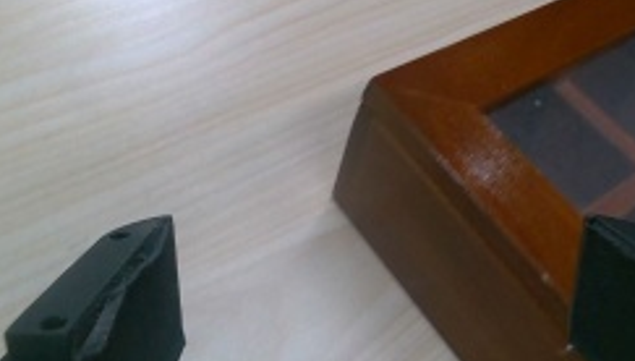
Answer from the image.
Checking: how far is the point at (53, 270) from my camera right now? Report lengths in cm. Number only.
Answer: 17.9
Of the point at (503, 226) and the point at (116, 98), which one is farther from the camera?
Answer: point at (116, 98)
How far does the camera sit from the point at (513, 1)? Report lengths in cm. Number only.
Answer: 29.8
